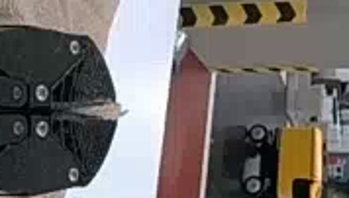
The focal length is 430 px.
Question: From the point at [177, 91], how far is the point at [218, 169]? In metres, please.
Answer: 1.062 metres

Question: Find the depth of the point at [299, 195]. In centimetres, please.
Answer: 382.4 centimetres

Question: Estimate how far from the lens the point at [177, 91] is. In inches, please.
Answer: 104.6 inches

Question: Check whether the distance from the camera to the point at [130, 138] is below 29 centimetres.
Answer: no

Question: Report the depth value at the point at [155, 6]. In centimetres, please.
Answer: 55.1 centimetres

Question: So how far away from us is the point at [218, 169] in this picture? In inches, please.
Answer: 135.8 inches

